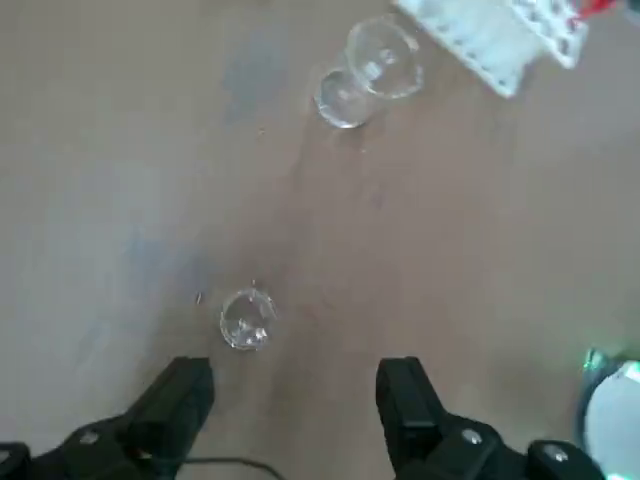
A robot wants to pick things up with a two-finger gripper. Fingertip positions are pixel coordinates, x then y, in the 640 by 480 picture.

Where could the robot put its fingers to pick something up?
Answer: [[339, 42], [378, 111]]

